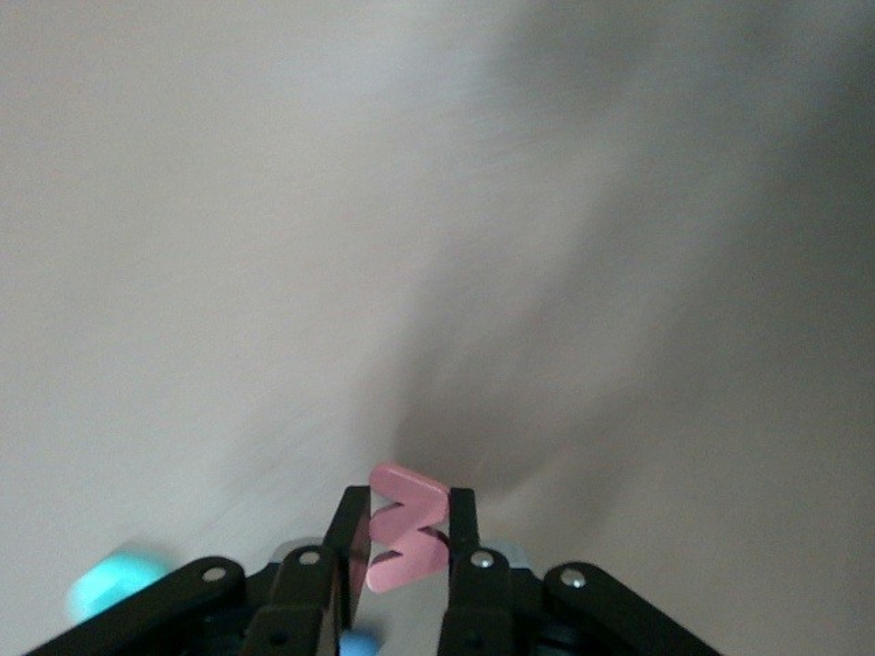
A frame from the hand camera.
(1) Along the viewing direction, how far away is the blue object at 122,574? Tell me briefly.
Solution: Its depth is about 17.7 centimetres.
